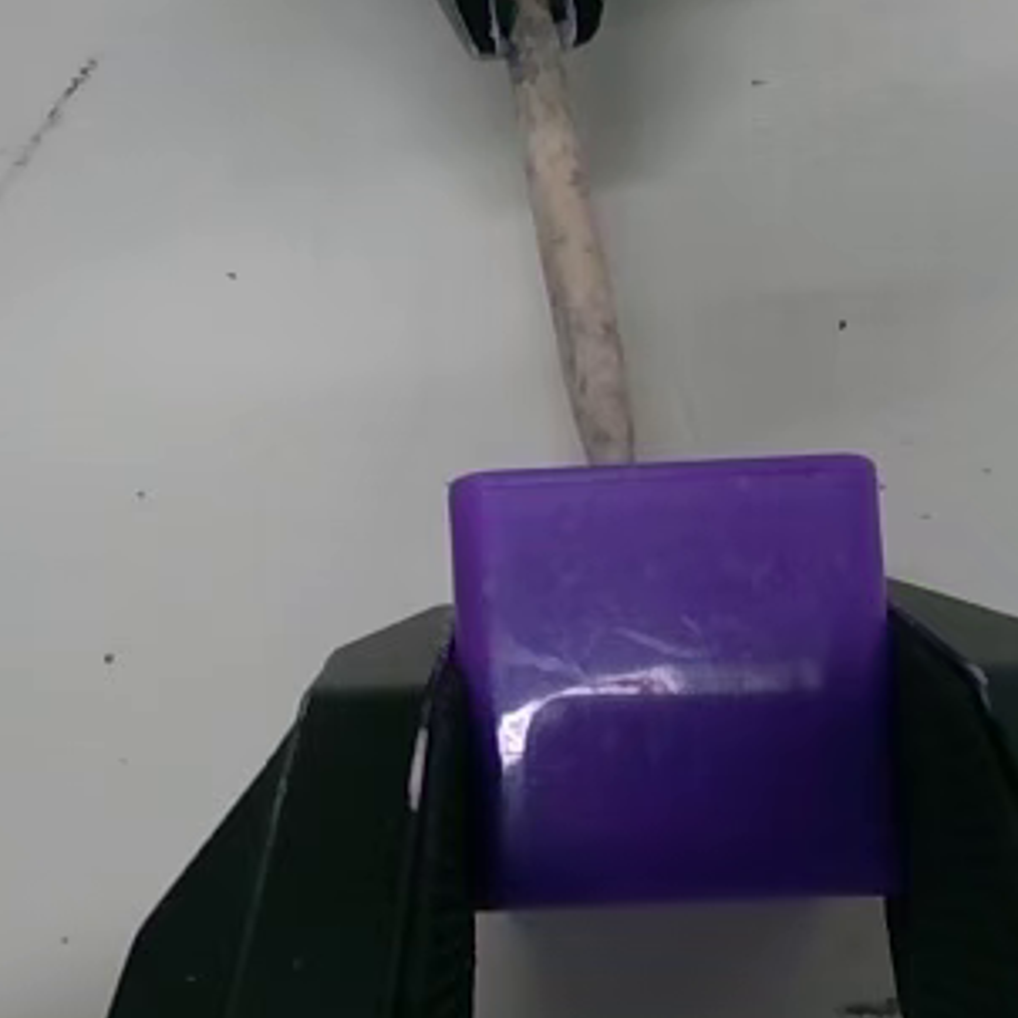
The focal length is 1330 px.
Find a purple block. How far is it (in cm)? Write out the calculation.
Pixel: (665, 625)
Opposite edges: (665, 465), (680, 896)
Apparent size = sqrt((680 - 665)^2 + (896 - 465)^2) = 431 px
Actual size: about 2.7 cm
Depth = focal length * actual size / apparent size = 1330 * 2.7 / 431 = 8.3 cm
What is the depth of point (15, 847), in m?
0.109
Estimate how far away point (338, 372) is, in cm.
12.1
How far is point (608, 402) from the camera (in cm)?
10.7
